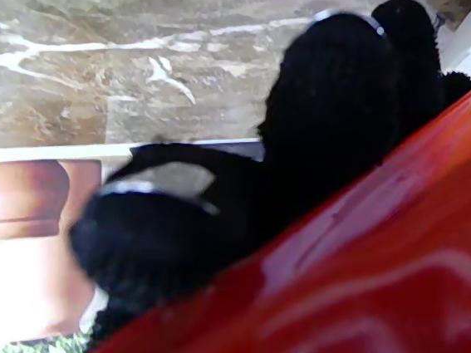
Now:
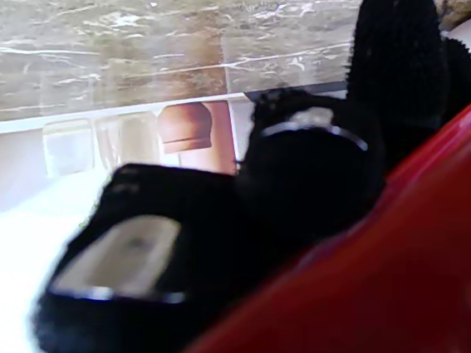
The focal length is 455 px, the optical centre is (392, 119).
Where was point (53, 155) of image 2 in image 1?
out of view
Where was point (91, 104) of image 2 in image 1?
out of view
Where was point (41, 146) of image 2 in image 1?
out of view
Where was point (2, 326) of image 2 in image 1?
out of view
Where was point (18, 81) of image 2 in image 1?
out of view
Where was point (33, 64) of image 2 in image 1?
out of view
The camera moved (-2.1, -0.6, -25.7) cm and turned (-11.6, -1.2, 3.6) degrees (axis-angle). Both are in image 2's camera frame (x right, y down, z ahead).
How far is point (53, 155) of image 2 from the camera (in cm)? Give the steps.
Same point in image 1: out of view, so can't triangulate
Depth by eye ≈ 69.4 cm
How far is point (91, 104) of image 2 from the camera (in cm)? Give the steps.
Same point in image 1: out of view, so can't triangulate
Depth by eye ≈ 55.2 cm
